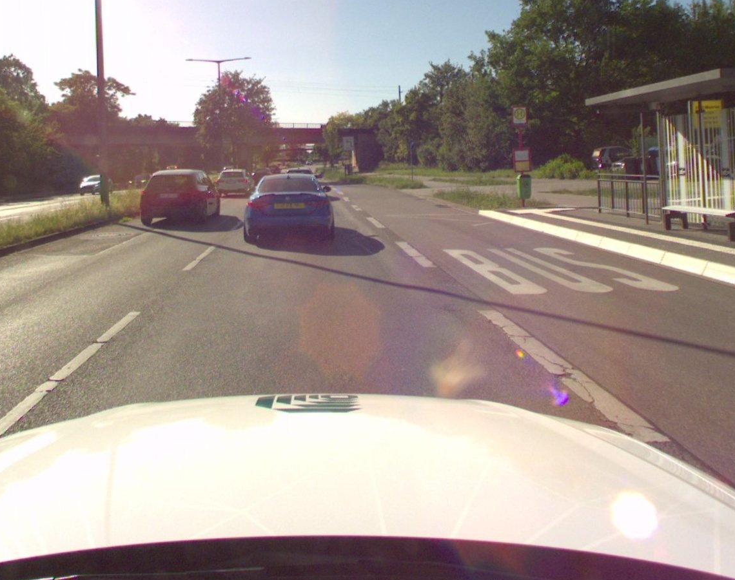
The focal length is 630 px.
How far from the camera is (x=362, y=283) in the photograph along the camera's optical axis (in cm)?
857

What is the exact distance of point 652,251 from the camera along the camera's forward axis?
10.5 meters

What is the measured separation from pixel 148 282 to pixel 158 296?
4.09 ft

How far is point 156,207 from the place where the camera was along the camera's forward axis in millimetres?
15884

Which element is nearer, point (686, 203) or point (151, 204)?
point (686, 203)

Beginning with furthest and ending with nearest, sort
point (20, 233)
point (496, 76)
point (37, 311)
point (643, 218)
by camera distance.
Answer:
point (496, 76) > point (643, 218) > point (20, 233) > point (37, 311)

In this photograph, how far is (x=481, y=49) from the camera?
4105cm

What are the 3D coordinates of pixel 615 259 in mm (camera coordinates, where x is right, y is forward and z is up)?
(3901, 10606, 551)

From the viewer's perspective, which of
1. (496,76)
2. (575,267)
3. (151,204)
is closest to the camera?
(575,267)

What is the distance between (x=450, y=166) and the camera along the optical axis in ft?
166

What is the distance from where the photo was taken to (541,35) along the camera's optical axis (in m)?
39.9

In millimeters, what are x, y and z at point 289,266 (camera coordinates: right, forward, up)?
(-1256, 9933, 383)

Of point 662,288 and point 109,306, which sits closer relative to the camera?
point 109,306

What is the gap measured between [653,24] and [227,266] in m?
36.8

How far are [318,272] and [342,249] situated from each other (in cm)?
277

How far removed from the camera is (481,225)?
1642cm

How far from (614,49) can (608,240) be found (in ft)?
97.3

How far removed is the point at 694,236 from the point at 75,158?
204 ft

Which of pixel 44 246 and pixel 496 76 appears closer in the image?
pixel 44 246

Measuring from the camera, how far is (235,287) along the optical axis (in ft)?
26.5

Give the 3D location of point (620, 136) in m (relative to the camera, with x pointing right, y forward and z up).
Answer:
(14.81, 37.75, 9.08)

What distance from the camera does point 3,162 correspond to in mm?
46692

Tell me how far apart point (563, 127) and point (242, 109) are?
32.1 m
